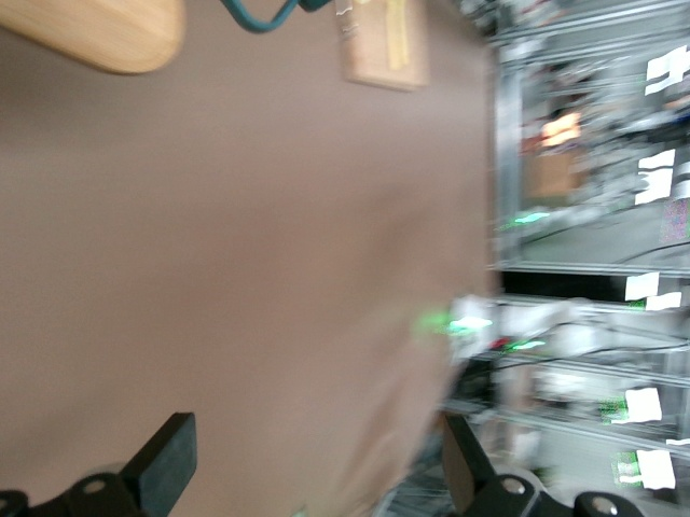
**Tell me how far into the scene the spot at pixel [250, 175] sits, measured from the camera. (Unit: cm) Digits only.**
49.6

**Estimate the distance that separates the spot at pixel [291, 492] and the spot at pixel [248, 111]. (Unit: cm) Digits only.**
52.4

**depth from camera for the spot at pixel [248, 111]
(Unit: cm) Digits only.**
48.8

**What's the range from the camera to the spot at pixel [463, 157], in cm? Digits only.**
133.4

**Work out how far the spot at pixel [291, 492] is from the camera's viewpoint. (Unit: cm) Digits only.**
60.0

